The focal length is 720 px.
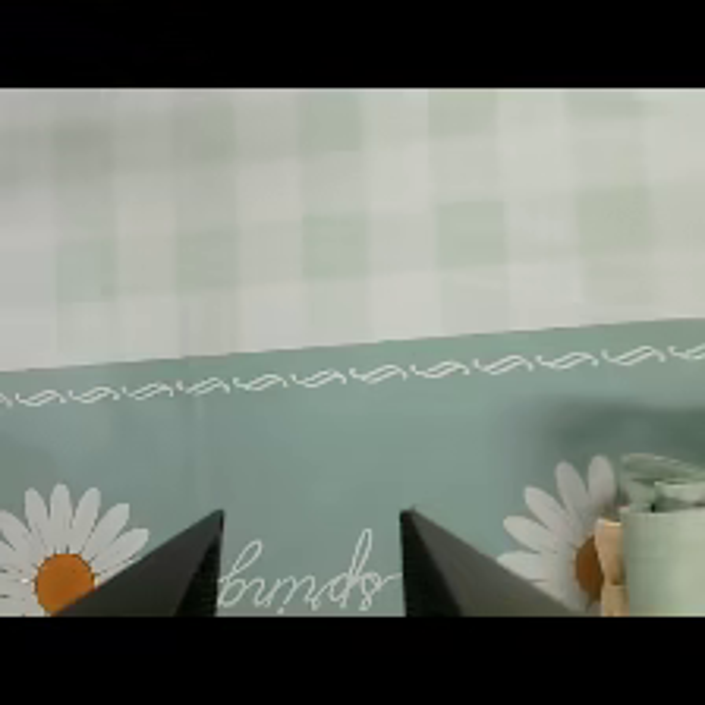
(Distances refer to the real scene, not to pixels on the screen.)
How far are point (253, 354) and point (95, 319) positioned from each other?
0.344 feet

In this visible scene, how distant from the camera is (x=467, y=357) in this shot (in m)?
0.420

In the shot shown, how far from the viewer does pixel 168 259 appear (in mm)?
452

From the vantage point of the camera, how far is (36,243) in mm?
467

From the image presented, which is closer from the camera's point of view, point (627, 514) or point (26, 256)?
point (627, 514)

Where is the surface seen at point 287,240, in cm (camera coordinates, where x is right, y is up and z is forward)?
(-1.1, 9.3, 44.1)

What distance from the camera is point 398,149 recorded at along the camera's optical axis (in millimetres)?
436

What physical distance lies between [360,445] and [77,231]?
0.227 m

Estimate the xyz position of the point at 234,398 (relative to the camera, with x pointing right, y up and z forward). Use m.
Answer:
(-0.043, -0.004, 0.438)

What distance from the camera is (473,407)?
1.362 feet

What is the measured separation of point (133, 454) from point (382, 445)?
0.500 feet

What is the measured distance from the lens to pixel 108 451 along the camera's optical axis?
0.445 meters

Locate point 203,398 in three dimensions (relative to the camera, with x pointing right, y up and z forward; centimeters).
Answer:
(-6.3, -0.4, 44.1)

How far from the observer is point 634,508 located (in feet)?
1.177

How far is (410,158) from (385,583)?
25.1 cm

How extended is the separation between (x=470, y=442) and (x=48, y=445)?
258 mm

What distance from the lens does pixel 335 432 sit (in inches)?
16.76

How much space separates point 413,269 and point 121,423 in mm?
202

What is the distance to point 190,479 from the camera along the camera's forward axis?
0.436m
